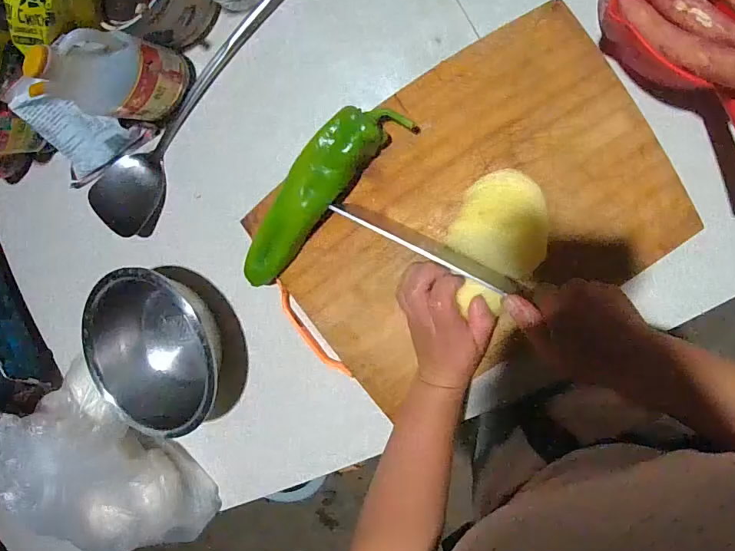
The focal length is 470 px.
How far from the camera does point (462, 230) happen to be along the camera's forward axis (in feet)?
1.340

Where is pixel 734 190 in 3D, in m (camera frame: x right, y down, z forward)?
(0.378, -0.106, 0.381)

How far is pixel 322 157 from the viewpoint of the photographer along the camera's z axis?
0.407 metres

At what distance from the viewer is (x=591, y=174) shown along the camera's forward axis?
403 mm

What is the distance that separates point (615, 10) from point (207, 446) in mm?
675

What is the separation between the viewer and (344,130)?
1.309 feet

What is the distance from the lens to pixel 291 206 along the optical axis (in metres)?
0.431

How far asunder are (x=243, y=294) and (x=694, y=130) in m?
0.517

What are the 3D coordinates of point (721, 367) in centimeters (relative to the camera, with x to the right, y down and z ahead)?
(22.7, 5.4, 23.7)

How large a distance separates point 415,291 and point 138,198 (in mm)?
359

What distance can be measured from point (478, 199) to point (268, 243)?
20.3cm

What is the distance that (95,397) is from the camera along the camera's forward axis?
1.666 ft

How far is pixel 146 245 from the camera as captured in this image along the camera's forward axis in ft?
1.731

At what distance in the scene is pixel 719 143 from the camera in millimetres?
378

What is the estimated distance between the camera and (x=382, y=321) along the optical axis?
47.6 centimetres

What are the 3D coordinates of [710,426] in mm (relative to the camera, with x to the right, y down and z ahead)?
(222, 96, 236)
